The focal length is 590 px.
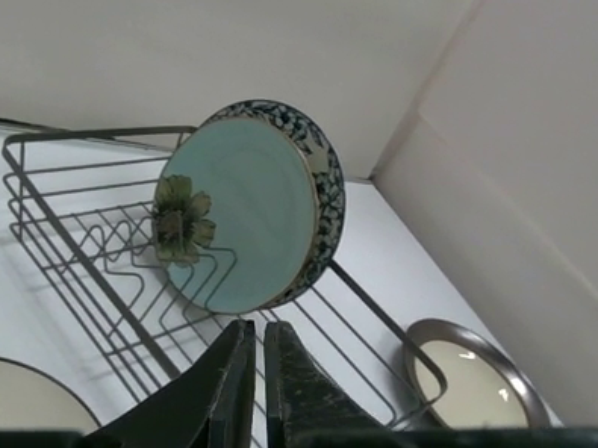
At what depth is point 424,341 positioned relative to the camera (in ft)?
2.51

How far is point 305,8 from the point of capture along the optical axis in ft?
2.73

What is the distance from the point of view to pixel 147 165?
0.79 meters

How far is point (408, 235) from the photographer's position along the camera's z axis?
1.02 m

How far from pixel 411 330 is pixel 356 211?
289mm

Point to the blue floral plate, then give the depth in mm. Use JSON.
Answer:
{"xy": [326, 182], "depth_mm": 564}

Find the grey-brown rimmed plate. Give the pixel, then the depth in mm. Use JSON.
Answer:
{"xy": [467, 382], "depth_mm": 750}

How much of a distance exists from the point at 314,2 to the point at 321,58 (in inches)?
3.64

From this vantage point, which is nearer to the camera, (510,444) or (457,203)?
(510,444)

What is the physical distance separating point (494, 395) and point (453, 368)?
63 millimetres

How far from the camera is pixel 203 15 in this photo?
0.76 m

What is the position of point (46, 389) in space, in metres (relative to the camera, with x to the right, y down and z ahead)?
(-0.198, 0.129, 0.448)

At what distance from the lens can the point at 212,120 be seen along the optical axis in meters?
0.62

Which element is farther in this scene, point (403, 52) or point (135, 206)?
point (403, 52)

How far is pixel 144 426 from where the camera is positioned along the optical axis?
0.08 m

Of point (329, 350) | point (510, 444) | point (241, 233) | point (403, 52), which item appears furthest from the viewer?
point (403, 52)

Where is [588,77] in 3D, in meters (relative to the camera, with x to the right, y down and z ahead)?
(0.403, -0.203, 0.850)

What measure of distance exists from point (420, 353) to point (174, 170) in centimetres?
33.7

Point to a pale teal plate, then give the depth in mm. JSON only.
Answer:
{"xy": [239, 220], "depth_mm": 600}

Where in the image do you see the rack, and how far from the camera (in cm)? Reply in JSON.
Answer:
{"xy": [80, 205], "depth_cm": 66.3}

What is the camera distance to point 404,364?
700 millimetres
